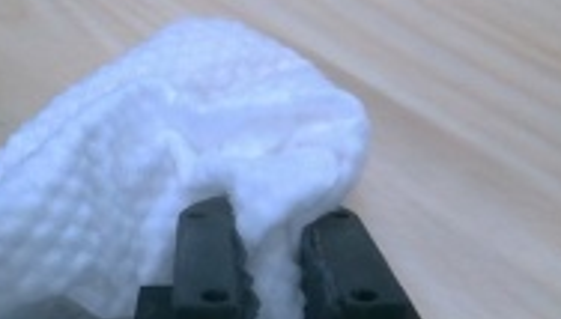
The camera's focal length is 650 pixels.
- What's the depth to the point at (308, 239) (cm)? Round it.
- 8 cm
- the point at (58, 284) vs the point at (541, 254), which is further away
- the point at (541, 254)
- Estimate depth: the point at (383, 87). Measure in cm. Round it.
- 14 cm
- For the log: distance between the point at (541, 254) and the point at (308, 239) (cm)? Round it.
- 6 cm
- What's the depth to the point at (198, 228) (cm)? Round it.
- 8 cm
- Does the point at (43, 180) sit beyond the 20 cm mark from the camera? (Y/N)
- N
- The point at (43, 180) from the point at (383, 87), distance (cm)? Round it.
- 8 cm
- Where along the depth axis is the point at (120, 213), counting from the camera (cm)? Round it.
- 8 cm
